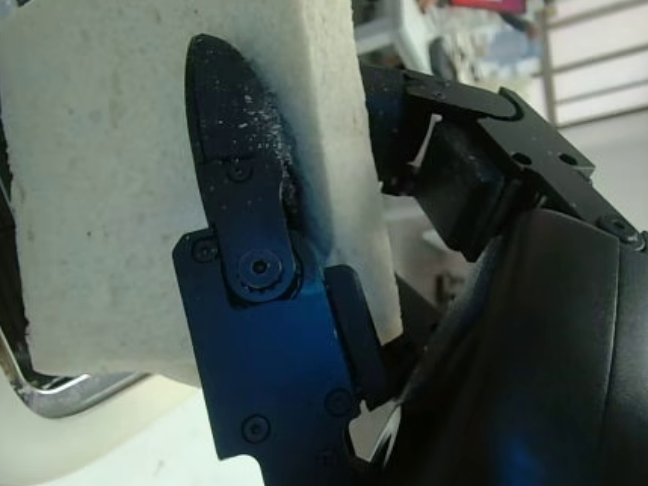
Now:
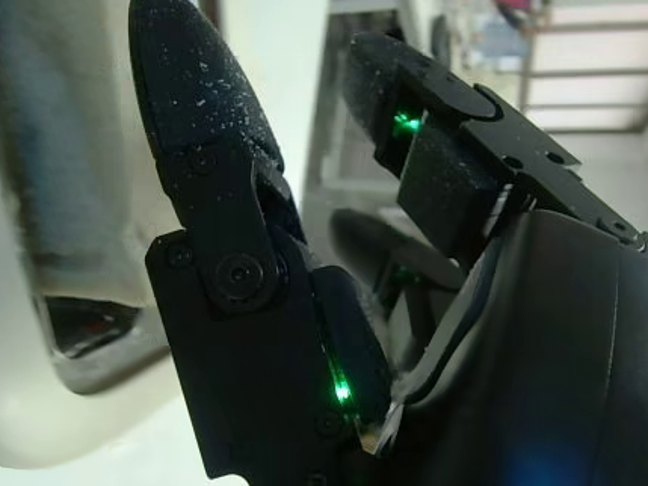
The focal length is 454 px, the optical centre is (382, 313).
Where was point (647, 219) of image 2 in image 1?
out of view
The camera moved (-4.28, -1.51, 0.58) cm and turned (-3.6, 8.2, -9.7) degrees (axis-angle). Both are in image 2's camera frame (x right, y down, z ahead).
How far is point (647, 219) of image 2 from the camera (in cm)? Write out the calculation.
In image 1: out of view, so can't triangulate
Depth by eye ≈ 389.1 cm
